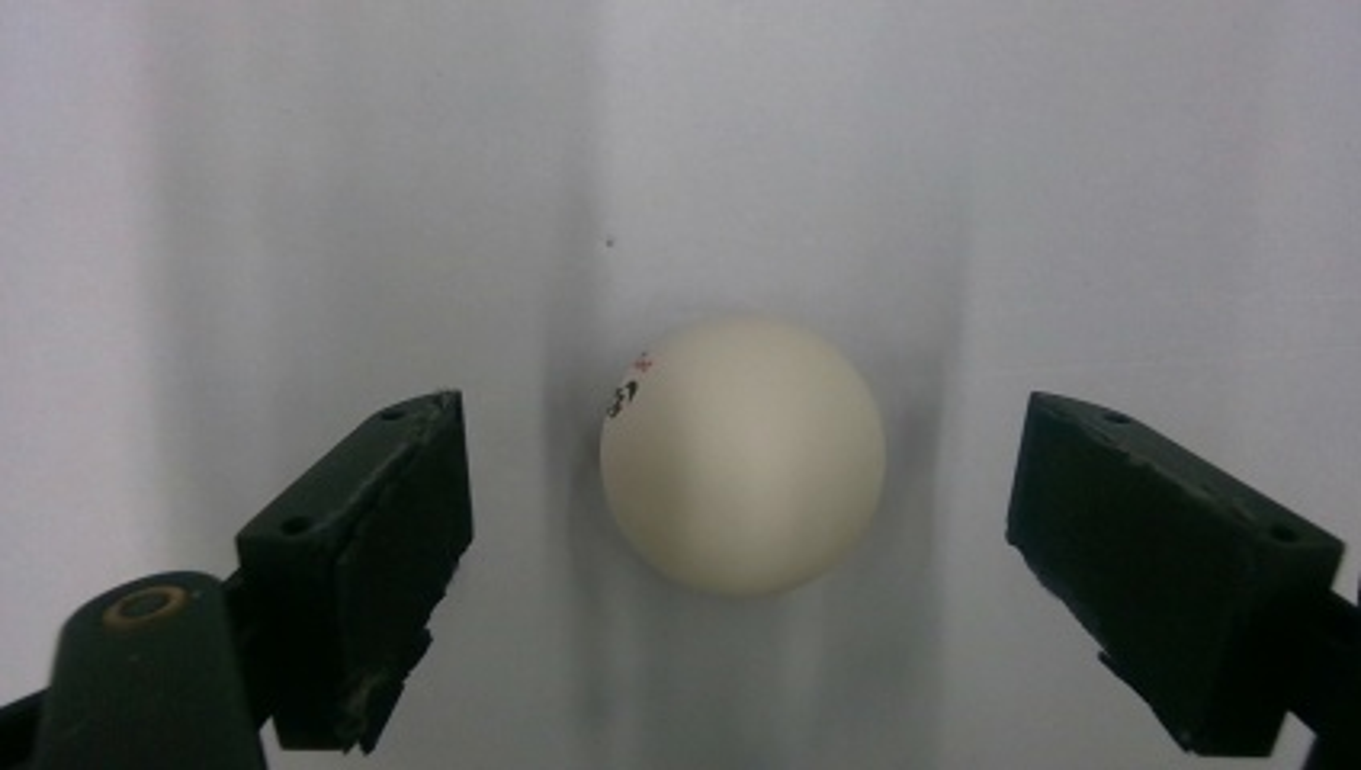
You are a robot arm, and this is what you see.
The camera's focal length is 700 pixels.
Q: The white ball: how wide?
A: Edge to edge, the white ball spans 39 mm.
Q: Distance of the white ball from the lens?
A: Along the camera's viewing axis, the white ball is 89 mm out.
